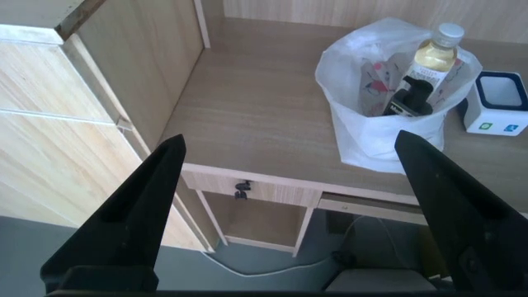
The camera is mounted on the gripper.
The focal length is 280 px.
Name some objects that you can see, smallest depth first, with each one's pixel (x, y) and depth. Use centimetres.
- wooden cabinet: [89, 88], 34.1 cm
- clear plastic bottle: [435, 58], 43.7 cm
- white square box: [497, 104], 49.1 cm
- white plastic bag: [359, 73], 59.2 cm
- wooden cabinet: [266, 224], 102.3 cm

